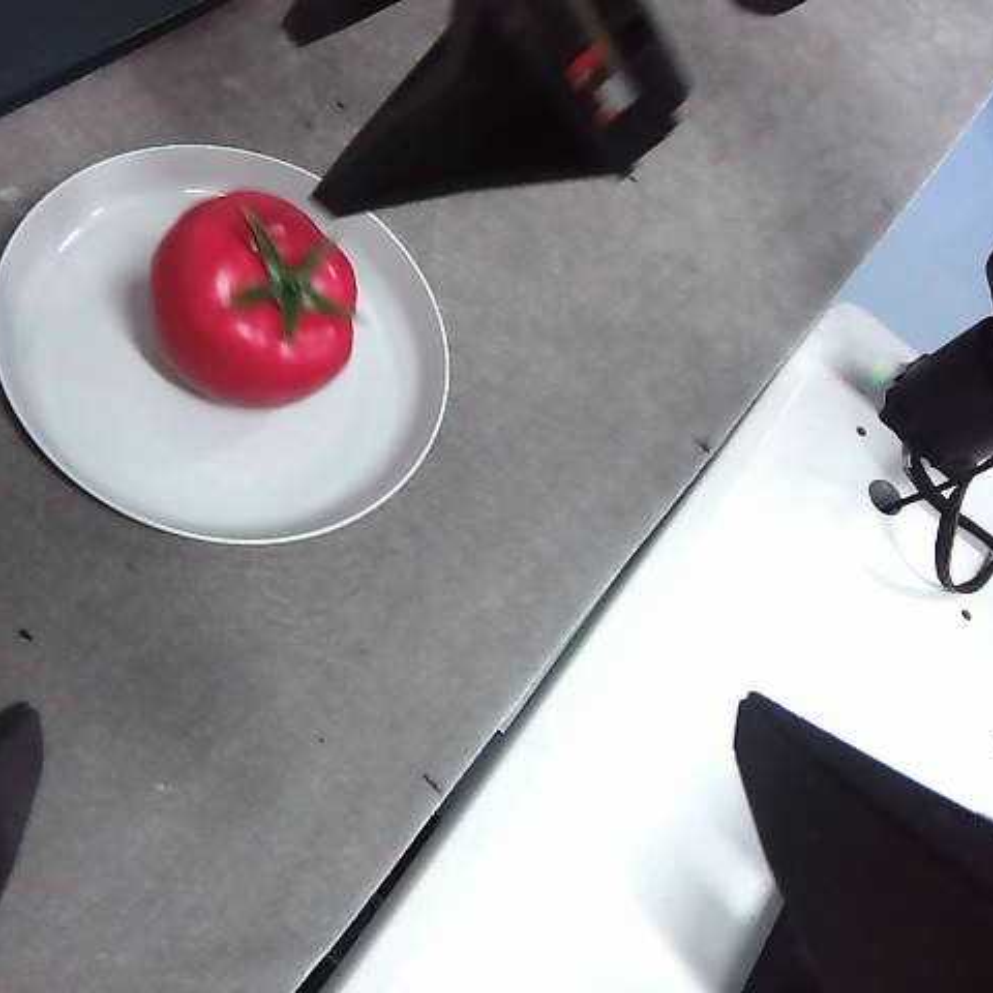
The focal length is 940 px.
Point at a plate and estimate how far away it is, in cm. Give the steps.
Position in the image: (108, 416)
Edge pixels: (28, 215), (407, 476)
Size in the image = sqrt((407 - 28)**2 + (476 - 215)**2) = 460 px
Actual size ~ 18.8 cm
Depth = focal length * actual size / size in the image = 940 * 18.8 / 460 = 38.4 cm
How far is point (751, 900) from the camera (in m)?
0.38
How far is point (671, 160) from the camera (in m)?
0.54
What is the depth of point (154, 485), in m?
0.37
